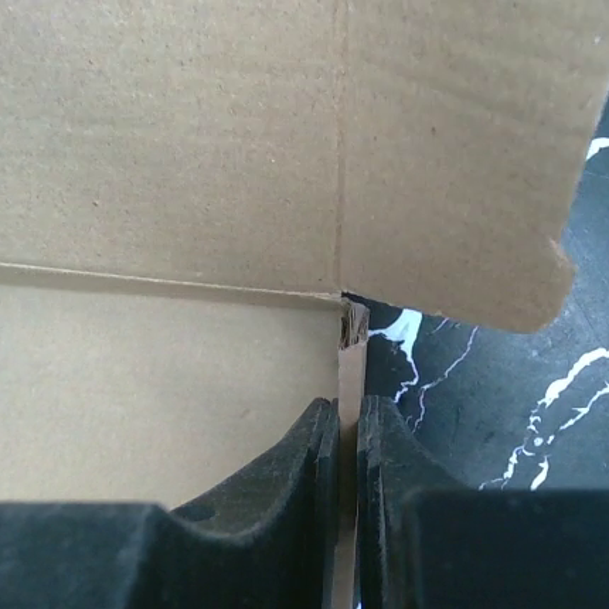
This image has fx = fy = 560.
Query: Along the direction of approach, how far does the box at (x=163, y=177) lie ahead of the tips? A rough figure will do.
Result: Around 2cm
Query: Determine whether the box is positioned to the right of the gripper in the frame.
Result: No
